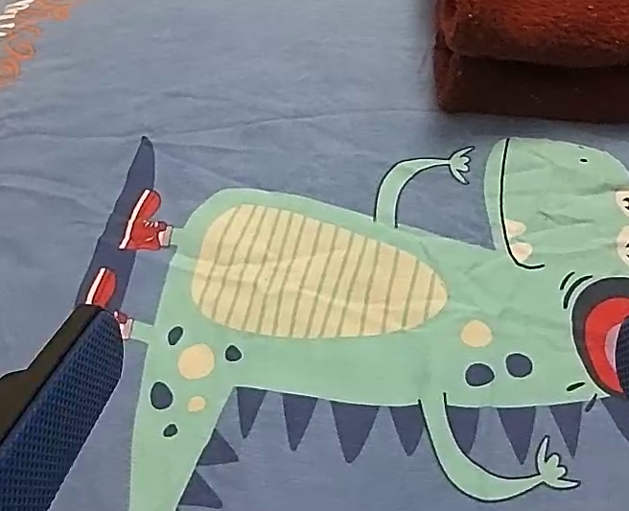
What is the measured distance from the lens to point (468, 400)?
26.7 cm

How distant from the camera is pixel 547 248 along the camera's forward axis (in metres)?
0.309

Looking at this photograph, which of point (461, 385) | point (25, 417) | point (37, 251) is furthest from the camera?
point (37, 251)

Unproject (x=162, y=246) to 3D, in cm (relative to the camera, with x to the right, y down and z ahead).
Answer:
(-8.8, -0.3, 33.7)

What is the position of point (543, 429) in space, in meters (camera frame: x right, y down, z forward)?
(0.103, 0.084, 0.254)

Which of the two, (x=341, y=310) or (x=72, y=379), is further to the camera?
(x=341, y=310)

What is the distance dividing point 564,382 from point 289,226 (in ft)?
0.562

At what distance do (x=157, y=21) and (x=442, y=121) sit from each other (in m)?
0.281

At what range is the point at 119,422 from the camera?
0.275 meters

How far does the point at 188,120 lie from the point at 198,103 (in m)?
0.019

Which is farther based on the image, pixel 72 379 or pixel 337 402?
pixel 337 402

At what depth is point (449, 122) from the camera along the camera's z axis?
1.212ft

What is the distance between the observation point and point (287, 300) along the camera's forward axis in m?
0.309

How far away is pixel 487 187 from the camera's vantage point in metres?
0.336

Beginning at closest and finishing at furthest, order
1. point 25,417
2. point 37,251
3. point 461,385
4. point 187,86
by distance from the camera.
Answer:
point 25,417 → point 461,385 → point 37,251 → point 187,86

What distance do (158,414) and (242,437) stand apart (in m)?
0.043

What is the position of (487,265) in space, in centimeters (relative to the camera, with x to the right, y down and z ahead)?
(9.2, 0.7, 30.8)

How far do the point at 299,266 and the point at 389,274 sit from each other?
4.9cm

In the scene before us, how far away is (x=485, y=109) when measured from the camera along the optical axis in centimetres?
36.3

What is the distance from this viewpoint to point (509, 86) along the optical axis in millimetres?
350

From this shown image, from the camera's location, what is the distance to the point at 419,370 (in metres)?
0.279

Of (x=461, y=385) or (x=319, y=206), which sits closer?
(x=461, y=385)

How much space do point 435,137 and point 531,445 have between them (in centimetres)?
20.0
